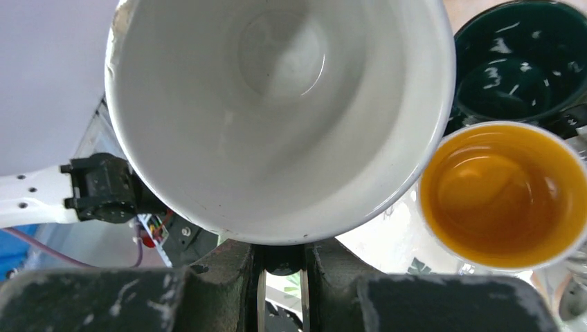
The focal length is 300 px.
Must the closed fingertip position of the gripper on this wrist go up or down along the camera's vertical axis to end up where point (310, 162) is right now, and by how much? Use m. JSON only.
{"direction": "up", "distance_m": 0.022}

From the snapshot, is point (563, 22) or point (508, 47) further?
point (508, 47)

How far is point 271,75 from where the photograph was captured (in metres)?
0.133

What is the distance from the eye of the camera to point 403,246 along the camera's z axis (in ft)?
1.010

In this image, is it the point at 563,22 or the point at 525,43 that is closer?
the point at 563,22

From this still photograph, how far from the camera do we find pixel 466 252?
18.1cm

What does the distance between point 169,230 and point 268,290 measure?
0.689 feet

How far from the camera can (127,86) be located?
80mm

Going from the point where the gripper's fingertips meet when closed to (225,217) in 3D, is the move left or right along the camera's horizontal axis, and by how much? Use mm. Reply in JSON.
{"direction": "left", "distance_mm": 17}

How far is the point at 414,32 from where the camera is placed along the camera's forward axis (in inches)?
3.11

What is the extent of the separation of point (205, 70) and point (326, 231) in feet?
0.243

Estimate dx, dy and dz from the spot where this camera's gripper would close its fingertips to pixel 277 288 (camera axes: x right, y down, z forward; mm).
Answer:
(-17, 132, 230)

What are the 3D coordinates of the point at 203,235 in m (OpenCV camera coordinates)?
(-0.138, 0.103, 0.454)

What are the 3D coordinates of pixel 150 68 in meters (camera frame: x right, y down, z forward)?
(-0.042, -0.029, 0.087)

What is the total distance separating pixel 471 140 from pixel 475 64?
11.1 centimetres

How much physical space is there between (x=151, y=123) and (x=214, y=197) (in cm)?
2.9

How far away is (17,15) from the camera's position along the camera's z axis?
0.473m

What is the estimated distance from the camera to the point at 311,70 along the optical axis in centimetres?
13.1

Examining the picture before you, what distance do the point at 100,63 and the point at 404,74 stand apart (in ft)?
2.245

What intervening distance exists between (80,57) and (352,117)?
65.4 cm

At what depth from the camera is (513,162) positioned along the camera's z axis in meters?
0.252

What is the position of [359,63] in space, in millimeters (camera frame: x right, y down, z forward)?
(24, -38, 109)

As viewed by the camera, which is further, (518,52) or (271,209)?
(518,52)

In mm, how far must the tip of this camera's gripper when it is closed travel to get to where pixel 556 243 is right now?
149

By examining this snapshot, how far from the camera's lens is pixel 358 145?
103 mm

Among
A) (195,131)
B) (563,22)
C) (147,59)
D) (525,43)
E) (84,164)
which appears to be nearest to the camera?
(147,59)

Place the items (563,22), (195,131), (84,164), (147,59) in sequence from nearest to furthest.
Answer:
(147,59) < (195,131) < (563,22) < (84,164)
